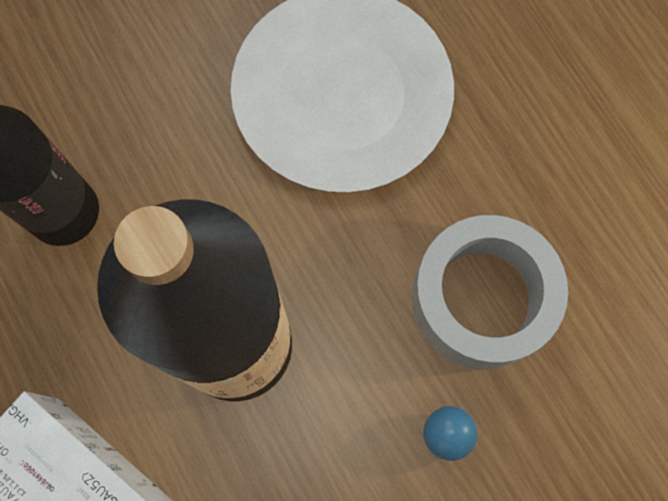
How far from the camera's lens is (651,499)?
60.3 centimetres

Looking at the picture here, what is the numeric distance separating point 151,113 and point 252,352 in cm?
31.7

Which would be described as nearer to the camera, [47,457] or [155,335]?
[155,335]

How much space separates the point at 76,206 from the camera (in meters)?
0.607

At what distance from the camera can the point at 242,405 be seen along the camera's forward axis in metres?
0.619

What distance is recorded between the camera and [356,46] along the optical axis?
2.271 ft

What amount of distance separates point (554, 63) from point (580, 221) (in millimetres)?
143

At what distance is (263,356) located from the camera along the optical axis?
1.563 ft

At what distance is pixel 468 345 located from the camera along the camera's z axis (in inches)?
22.97

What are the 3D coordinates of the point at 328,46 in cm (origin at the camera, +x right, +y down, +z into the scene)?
(-0.5, -17.6, 69.2)

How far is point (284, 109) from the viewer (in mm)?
677

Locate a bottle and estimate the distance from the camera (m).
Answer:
(196, 298), 0.361 m

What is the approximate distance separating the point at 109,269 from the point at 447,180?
1.158 feet

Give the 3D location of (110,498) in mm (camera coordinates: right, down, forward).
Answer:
(-148, 164, 531)

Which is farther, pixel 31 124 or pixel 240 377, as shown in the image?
pixel 31 124

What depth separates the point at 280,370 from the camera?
1.934ft

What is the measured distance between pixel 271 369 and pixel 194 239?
0.697ft
